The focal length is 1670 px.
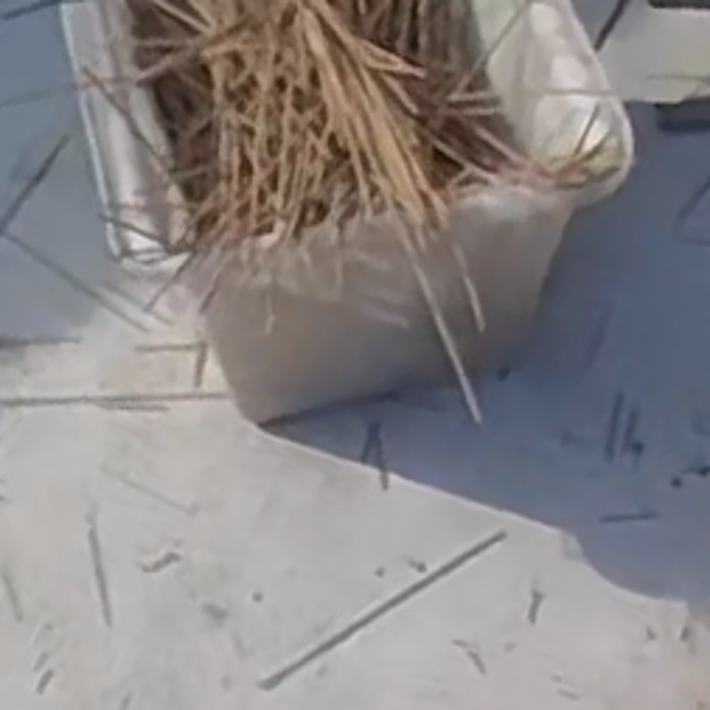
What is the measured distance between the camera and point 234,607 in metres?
1.480

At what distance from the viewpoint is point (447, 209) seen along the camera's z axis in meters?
1.297

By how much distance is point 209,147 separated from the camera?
1503 mm

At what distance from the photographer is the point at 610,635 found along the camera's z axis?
1443mm

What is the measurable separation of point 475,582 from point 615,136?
1.366 ft

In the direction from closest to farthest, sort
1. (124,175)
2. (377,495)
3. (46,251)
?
(124,175) < (377,495) < (46,251)

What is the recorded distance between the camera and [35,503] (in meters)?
1.555

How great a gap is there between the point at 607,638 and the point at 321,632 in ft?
0.826

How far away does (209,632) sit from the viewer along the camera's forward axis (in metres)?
1.467

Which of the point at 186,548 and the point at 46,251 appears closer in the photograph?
the point at 186,548

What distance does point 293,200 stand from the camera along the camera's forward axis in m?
1.376

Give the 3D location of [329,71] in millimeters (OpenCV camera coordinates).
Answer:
(-21, -243, 1457)

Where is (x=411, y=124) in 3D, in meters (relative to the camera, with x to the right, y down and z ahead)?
(0.049, -0.199, 1.460)

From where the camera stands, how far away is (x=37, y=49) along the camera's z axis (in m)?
1.779

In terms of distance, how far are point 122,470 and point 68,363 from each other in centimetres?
14.3

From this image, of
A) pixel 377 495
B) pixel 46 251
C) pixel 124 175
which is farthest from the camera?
pixel 46 251

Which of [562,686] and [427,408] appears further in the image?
[427,408]

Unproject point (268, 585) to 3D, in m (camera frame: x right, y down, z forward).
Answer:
(-0.078, 0.207, 1.496)

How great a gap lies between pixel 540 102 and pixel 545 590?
427mm

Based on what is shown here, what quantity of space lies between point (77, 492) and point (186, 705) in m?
0.245

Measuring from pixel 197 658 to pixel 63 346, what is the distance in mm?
373

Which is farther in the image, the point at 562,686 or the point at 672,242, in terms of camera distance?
the point at 672,242

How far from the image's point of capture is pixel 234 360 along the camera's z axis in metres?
1.524
